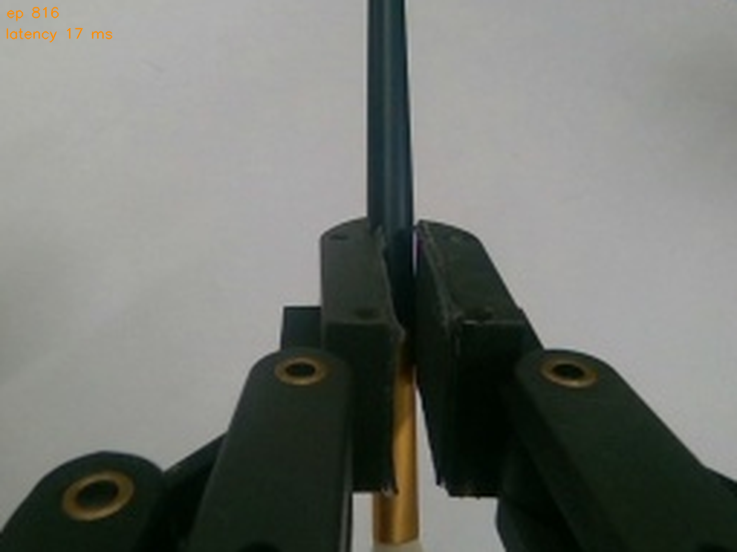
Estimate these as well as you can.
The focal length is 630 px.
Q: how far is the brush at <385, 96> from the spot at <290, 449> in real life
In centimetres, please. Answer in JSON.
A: {"value_cm": 6.1}
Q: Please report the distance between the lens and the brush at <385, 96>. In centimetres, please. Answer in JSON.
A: {"value_cm": 10.0}
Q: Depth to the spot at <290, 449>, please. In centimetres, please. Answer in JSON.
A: {"value_cm": 6.0}
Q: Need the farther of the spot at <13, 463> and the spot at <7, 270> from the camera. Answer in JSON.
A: {"value": "spot at <7, 270>"}
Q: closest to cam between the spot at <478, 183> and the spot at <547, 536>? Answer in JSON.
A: {"value": "spot at <547, 536>"}
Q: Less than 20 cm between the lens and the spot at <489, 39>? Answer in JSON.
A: {"value": false}
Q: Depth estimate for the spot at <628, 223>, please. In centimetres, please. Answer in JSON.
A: {"value_cm": 29.8}
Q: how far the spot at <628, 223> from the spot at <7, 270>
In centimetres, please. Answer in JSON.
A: {"value_cm": 26.0}
